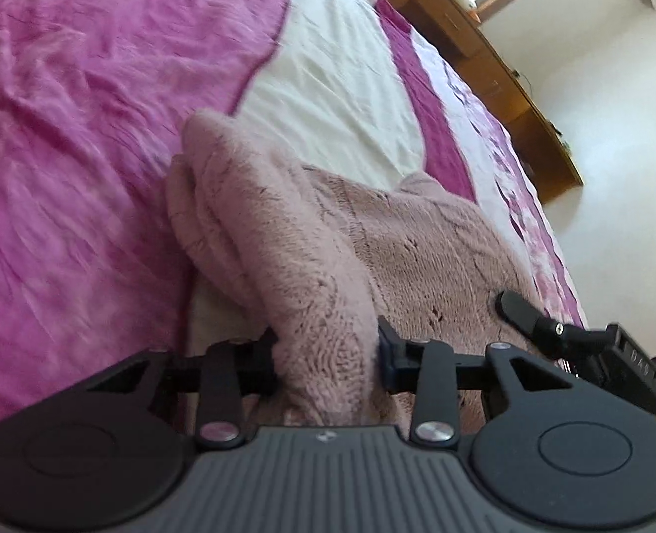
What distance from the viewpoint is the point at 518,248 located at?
0.703 metres

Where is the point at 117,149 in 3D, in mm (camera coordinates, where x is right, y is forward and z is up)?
(-129, 191, 69)

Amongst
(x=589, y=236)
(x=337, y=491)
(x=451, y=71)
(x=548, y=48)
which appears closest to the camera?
(x=337, y=491)

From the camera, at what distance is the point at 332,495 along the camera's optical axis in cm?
4.8

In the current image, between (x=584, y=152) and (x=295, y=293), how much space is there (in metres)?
2.735

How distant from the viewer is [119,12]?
204 mm

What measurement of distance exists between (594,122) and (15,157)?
2.952 m

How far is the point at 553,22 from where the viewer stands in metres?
2.042

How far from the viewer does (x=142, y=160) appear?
204 millimetres

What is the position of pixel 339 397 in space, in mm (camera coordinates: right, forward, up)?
(3, 101, -37)

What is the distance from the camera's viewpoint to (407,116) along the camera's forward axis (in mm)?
575

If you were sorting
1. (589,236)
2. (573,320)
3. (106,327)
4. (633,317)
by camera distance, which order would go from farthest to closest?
(589,236), (633,317), (573,320), (106,327)

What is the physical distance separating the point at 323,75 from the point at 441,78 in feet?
2.794

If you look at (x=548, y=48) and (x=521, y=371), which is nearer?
(x=521, y=371)

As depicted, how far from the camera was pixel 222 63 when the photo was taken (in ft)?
0.932

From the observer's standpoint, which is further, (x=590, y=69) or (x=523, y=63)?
(x=523, y=63)

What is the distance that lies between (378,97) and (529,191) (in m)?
0.943

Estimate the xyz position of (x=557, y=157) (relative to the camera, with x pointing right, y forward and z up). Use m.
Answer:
(1.595, 2.113, 0.718)

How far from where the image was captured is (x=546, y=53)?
2.273 meters

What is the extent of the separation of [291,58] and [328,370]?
0.365m

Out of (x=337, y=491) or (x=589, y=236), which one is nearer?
(x=337, y=491)

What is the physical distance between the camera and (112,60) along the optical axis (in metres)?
0.203

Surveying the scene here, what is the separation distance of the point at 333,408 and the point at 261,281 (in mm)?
47
